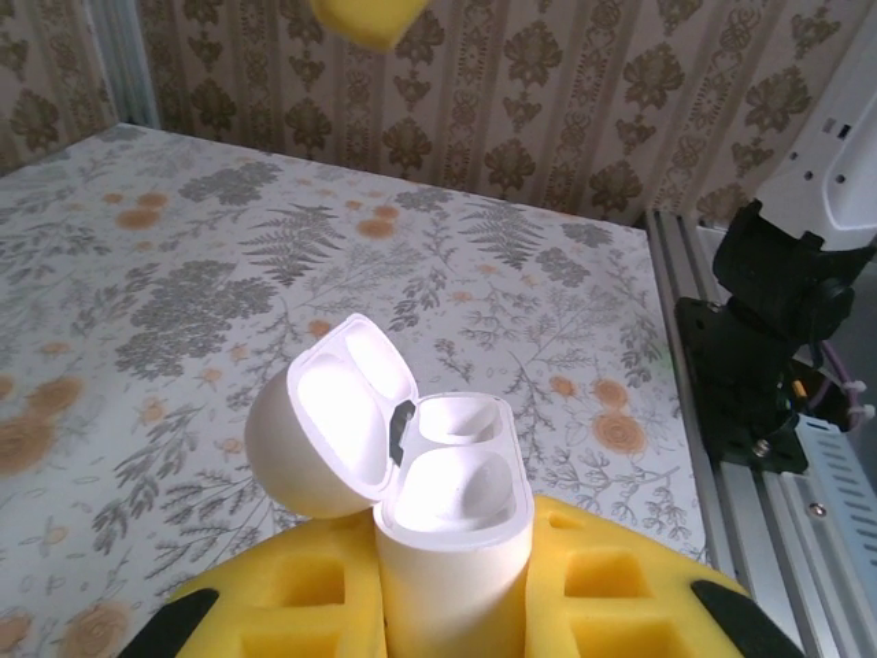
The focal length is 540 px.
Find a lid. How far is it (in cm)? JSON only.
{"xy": [306, 435], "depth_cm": 6.0}
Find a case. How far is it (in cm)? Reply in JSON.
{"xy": [346, 439], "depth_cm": 7.1}
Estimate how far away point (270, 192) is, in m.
0.614
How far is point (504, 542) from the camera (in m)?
0.062
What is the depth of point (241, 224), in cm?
55.3
